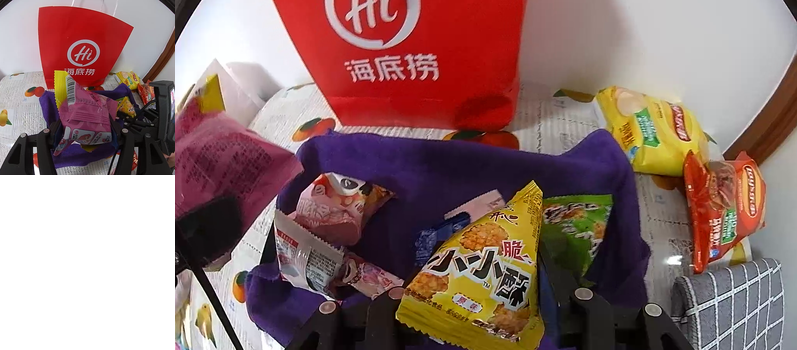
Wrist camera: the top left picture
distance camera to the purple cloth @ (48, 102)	22 cm
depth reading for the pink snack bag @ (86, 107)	9 cm
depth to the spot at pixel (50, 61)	20 cm
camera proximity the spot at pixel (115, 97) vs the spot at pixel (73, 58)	the spot at pixel (73, 58)
